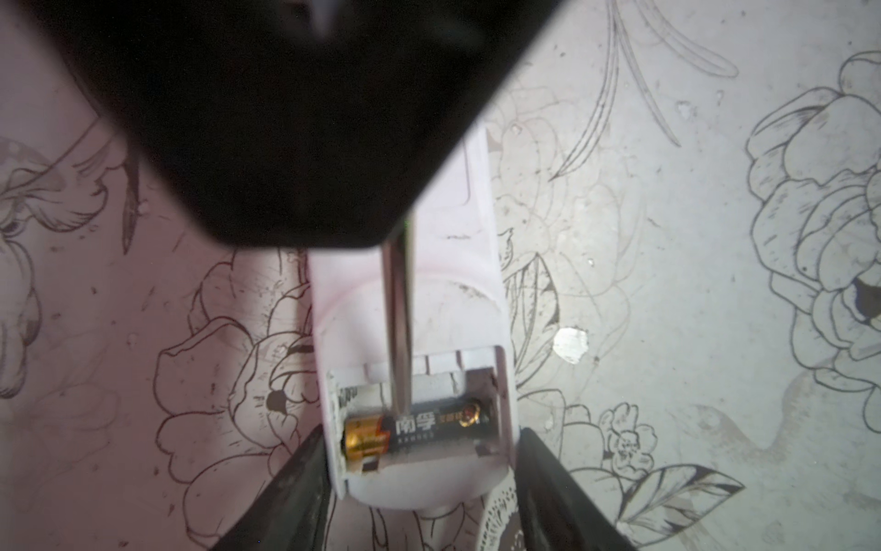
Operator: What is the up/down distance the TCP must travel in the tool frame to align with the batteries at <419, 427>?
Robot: 5 mm up.
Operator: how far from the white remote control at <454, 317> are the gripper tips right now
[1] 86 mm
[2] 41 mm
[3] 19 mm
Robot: 2
